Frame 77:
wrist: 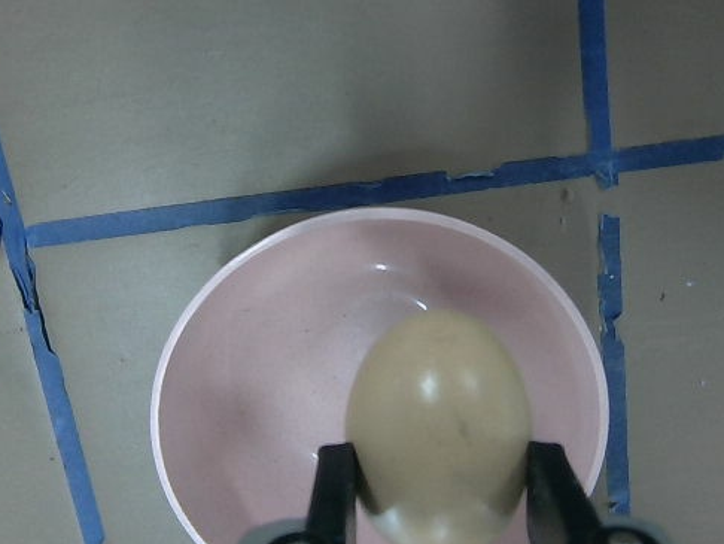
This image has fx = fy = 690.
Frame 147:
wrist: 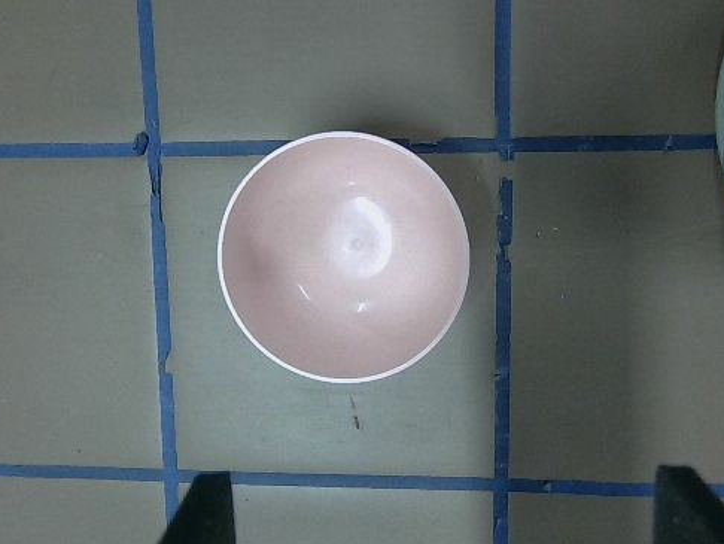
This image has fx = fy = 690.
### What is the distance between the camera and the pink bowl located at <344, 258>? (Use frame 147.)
Depth: 18.5 inches.

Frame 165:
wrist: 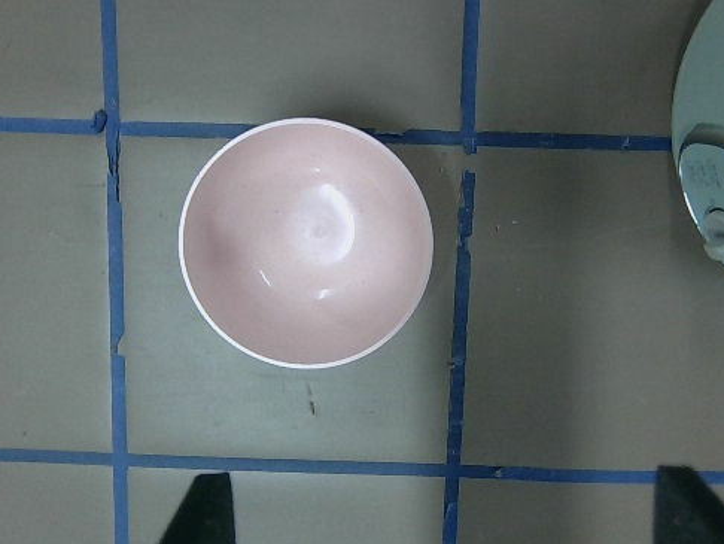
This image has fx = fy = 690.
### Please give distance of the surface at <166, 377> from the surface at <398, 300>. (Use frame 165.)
Close to 7.3 inches.

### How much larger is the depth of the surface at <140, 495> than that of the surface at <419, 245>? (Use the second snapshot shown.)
Roughly 2.9 inches farther from the camera.

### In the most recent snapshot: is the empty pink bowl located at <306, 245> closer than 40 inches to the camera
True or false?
True.

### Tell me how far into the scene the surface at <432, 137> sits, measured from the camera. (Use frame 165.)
The surface at <432, 137> sits about 18.0 inches away.

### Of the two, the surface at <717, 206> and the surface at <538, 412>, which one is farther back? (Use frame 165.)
The surface at <538, 412>, it's more distant.

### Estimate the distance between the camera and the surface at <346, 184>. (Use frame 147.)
The surface at <346, 184> sits about 17.9 inches away.

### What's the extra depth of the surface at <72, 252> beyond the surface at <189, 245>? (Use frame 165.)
Roughly 2.7 inches.

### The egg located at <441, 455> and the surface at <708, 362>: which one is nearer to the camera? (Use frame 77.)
Going with the egg located at <441, 455>.

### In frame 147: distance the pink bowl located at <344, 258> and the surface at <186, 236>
Roughly 4.4 inches in a straight line.

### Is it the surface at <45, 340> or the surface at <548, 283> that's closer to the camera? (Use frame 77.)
The surface at <548, 283> is in front.

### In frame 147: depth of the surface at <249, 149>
The surface at <249, 149> sits about 18.5 inches away.

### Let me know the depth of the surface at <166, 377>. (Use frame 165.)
Approximately 19.7 inches.

